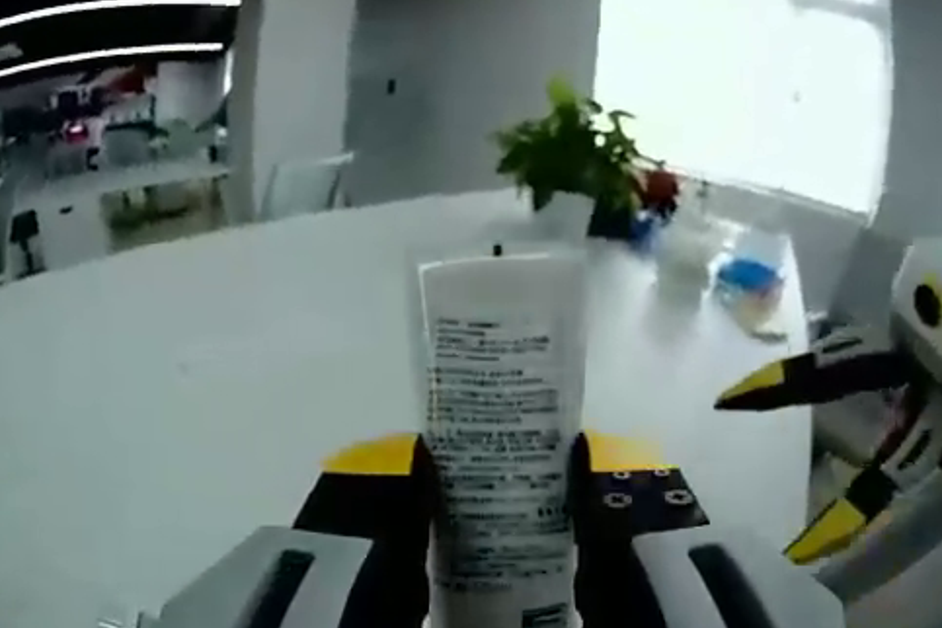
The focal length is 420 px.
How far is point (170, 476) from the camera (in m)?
0.231
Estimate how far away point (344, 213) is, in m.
1.087
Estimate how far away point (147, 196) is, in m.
3.225
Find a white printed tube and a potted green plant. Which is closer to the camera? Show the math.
White printed tube: at (504, 318), depth ≈ 11.9 cm
Potted green plant: at (576, 149), depth ≈ 90.3 cm
Compare the depths: 11.9 < 90.3
Answer: white printed tube
